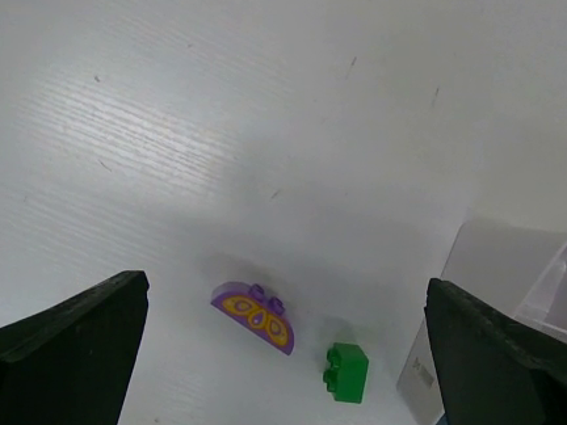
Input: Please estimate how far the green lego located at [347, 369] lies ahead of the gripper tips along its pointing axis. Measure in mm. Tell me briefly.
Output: Close to 66mm.
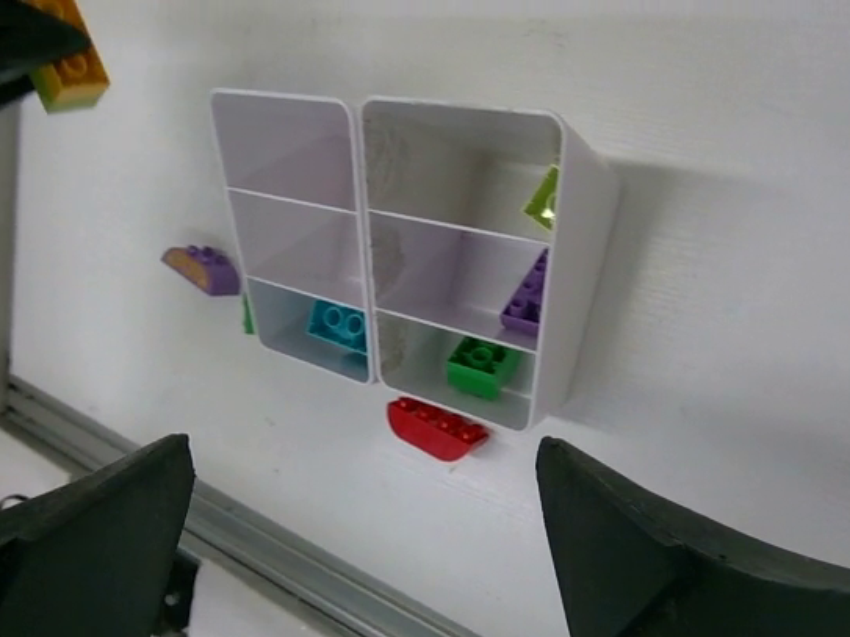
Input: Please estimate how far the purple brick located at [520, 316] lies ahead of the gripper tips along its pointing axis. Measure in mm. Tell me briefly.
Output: Close to 153mm.
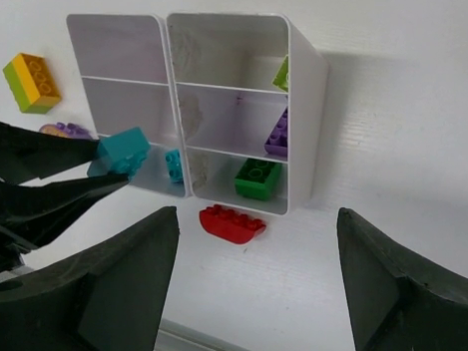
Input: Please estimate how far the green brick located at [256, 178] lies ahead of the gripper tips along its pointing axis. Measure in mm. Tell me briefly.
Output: Close to 146mm.
